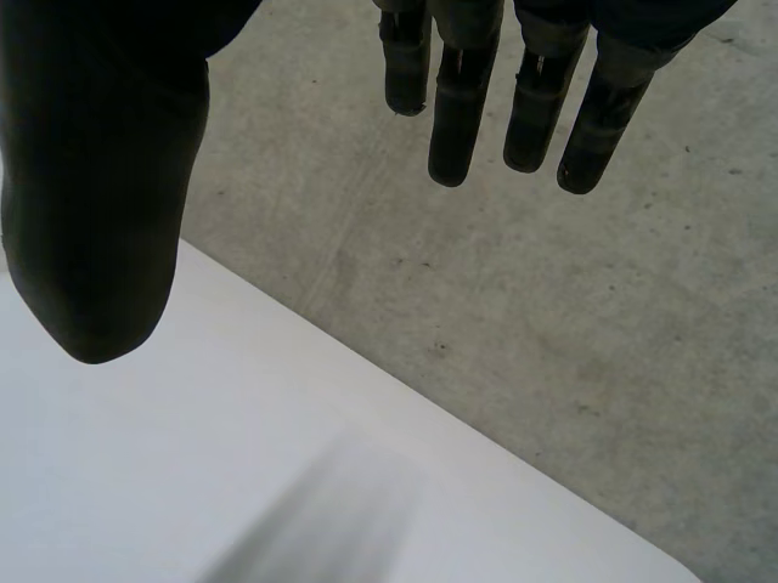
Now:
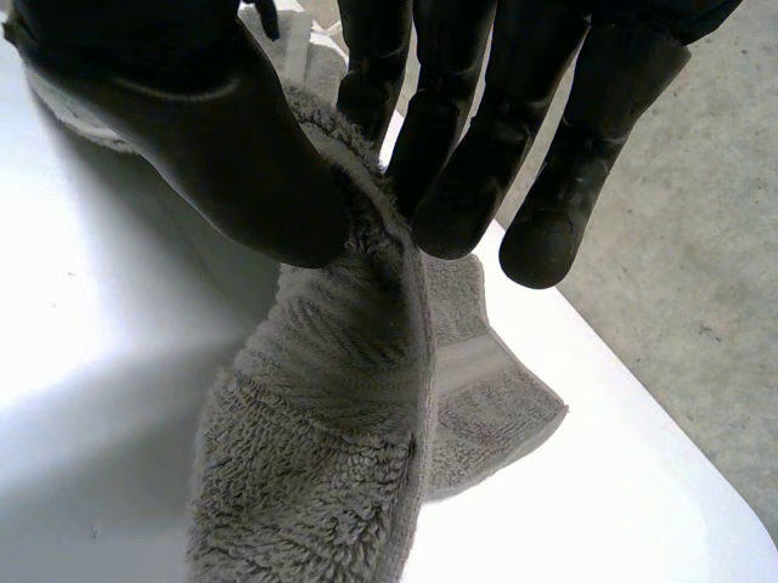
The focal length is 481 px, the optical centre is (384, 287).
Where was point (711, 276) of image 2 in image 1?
[569, 359]
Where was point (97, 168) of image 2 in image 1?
out of view
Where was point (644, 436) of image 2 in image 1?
[565, 549]
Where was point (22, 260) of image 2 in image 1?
out of view
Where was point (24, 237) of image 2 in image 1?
out of view
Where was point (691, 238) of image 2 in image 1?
[539, 330]
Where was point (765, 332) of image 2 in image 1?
[630, 396]
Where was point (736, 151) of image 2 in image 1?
[546, 246]
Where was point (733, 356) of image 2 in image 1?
[614, 426]
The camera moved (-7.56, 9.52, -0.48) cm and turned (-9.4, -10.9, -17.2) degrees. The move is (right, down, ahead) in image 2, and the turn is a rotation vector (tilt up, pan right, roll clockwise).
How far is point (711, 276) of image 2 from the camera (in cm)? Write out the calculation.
Same point in image 1: (569, 359)
Lens distortion: small
With the camera's turn undone = (569, 359) rotated by (9.4, 10.9, 17.2) degrees = (656, 353)
Disparity in y = 353 - 276 = 77 px
Pixels from centre = 353 - 287 = 66 px
Depth = (focal length * move down - pixels from centre * move ahead) / disparity = (481 * 9.52 - 66 * (-0.48)) / 77 = (4579.12 - (-31.68)) / 77 = 4610.8 / 77 = 59.9 cm
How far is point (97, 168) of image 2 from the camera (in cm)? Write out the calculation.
Same point in image 1: out of view, so can't triangulate
Depth: about 25.2 cm
